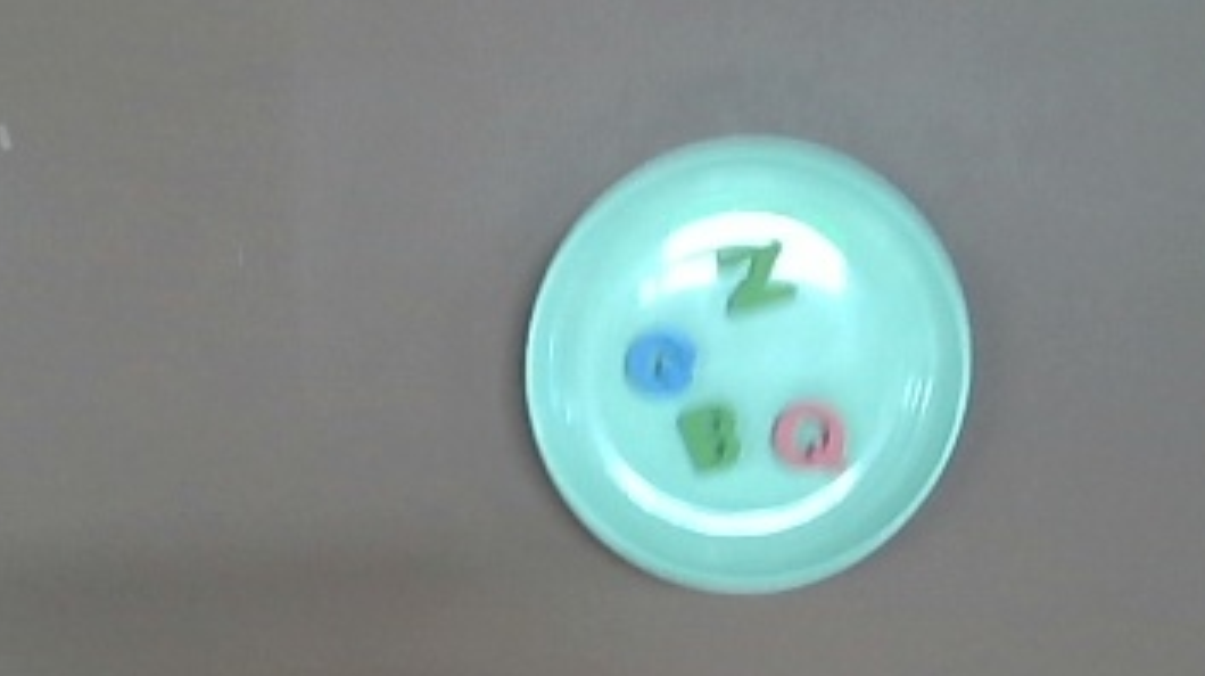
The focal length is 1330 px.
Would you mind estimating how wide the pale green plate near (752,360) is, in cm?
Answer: About 20.0cm, judging by the image.
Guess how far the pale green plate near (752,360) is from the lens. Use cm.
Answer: 60.5cm.
